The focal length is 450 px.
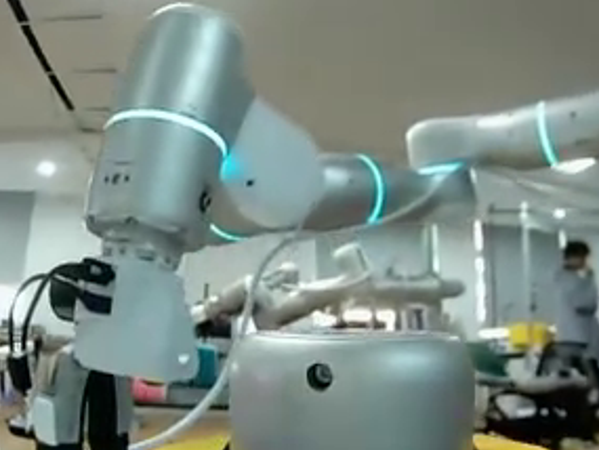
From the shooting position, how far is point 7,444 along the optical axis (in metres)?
2.343

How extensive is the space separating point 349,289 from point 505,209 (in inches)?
154.63

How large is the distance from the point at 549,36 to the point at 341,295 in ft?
6.702

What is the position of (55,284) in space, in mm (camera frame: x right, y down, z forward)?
(-175, 39, 281)

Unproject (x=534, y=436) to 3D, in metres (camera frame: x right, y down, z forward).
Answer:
(1.216, 1.118, 1.918)

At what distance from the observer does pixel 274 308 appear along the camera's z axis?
60.43 inches

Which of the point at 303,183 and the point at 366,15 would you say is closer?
the point at 303,183

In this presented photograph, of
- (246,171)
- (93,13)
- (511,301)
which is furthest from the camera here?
(511,301)

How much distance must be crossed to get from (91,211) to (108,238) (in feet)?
0.075

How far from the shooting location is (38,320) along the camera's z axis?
4403 mm

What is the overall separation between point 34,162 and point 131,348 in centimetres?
465.1

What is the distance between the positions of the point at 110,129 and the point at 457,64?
2.793m

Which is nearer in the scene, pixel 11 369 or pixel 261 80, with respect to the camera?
pixel 11 369

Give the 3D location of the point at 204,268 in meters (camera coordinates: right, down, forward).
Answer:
(-1.079, 0.478, 4.972)

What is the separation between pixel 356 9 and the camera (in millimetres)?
2247

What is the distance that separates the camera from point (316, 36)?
2504mm

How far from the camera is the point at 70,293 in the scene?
275mm

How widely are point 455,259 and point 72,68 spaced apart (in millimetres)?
4464

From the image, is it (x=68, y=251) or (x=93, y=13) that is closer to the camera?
(x=93, y=13)

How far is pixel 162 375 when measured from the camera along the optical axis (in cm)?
25.8

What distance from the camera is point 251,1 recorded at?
2.204 meters

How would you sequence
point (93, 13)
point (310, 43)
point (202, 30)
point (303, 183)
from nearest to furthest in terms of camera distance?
1. point (202, 30)
2. point (303, 183)
3. point (93, 13)
4. point (310, 43)

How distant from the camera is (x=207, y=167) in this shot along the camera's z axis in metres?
0.310
